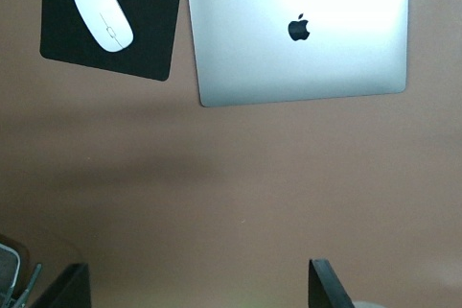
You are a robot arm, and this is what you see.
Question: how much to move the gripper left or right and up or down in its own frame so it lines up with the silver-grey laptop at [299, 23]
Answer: Right 116 millimetres, up 179 millimetres.

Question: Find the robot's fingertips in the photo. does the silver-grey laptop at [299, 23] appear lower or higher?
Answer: Higher.

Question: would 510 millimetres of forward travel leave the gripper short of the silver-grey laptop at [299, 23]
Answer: No.

